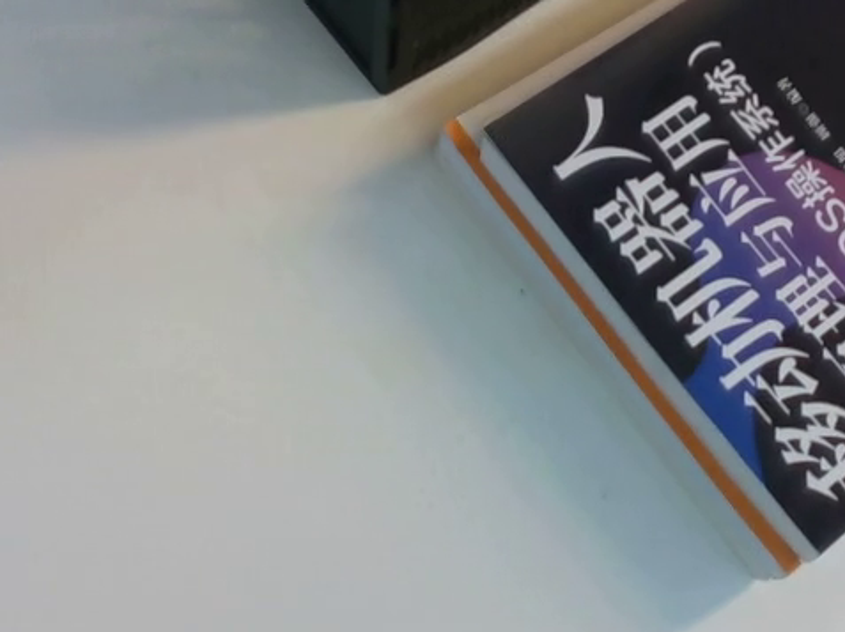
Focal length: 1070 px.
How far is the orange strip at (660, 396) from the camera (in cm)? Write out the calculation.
Physical size: about 18.9 cm
Edge pixels: (449, 126), (794, 568)
Size in the image = sqrt((794 - 449)^2 + (568 - 126)^2) = 561 px
Distance from the camera = focal length * physical size / size in the image = 1070 * 18.9 / 561 = 36.0 cm
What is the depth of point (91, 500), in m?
0.343
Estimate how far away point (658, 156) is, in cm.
36.0
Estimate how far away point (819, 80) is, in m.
0.378
